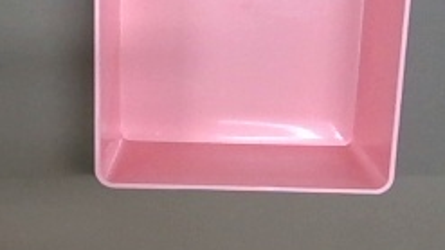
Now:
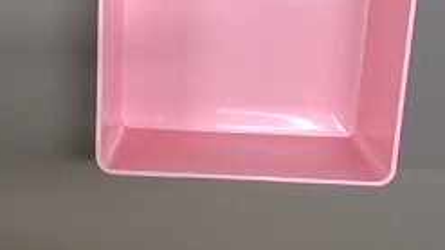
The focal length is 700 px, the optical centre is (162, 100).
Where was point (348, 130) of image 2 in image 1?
[346, 138]
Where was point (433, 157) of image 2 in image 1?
[431, 163]
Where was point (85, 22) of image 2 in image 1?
[82, 37]
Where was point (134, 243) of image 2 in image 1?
out of view
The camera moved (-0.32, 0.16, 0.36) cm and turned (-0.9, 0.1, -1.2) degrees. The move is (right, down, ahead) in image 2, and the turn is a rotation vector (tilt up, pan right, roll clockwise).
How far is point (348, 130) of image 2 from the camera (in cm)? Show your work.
In image 1: (346, 138)
Lens distortion: small
Corrected for the turn = (346, 138) rotated by (0.9, -0.1, 1.2) degrees = (344, 131)
Shift in x = 344 - 348 = -4 px, too small to triangulate
Depth ≈ 65.2 cm
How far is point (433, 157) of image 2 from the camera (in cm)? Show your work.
In image 1: (431, 163)
Lens distortion: small
Corrected for the turn = (431, 163) rotated by (0.9, -0.1, 1.2) degrees = (428, 157)
Shift in x = 428 - 433 = -5 px, too small to triangulate
Depth ≈ 65.5 cm
